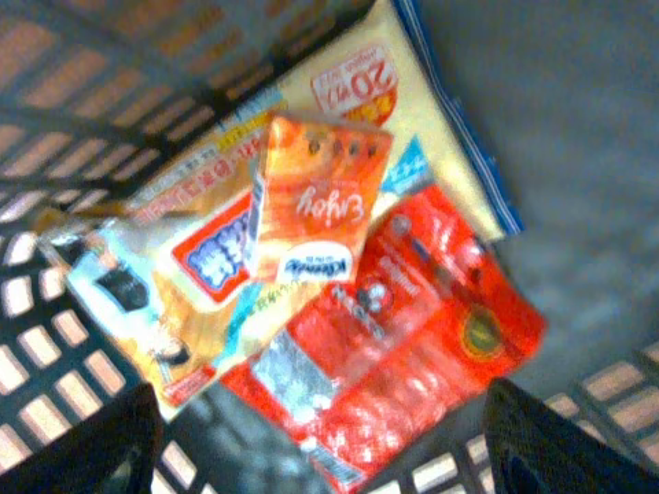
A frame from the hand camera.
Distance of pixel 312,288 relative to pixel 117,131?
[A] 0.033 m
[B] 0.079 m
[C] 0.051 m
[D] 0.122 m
[D]
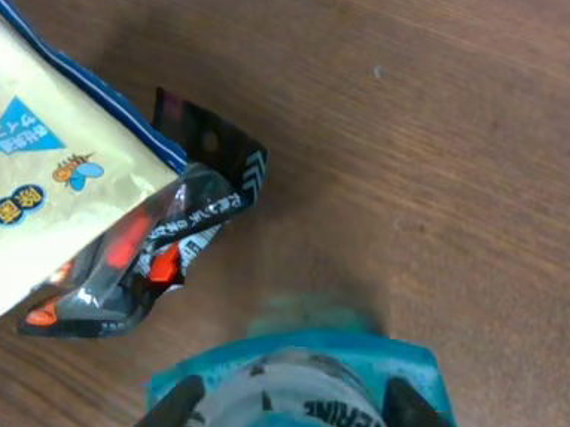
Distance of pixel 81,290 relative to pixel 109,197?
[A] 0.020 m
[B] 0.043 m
[B]
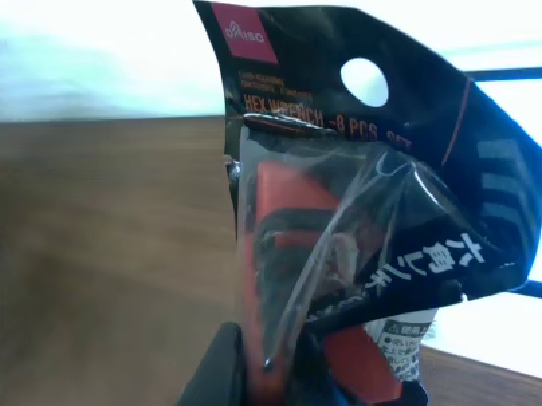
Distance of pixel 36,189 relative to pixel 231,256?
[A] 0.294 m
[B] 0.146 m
[A]
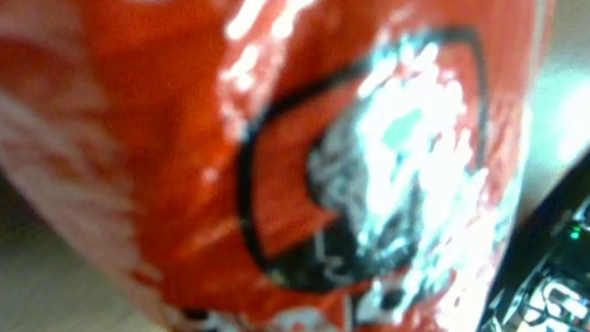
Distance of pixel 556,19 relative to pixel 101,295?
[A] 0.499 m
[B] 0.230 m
[B]
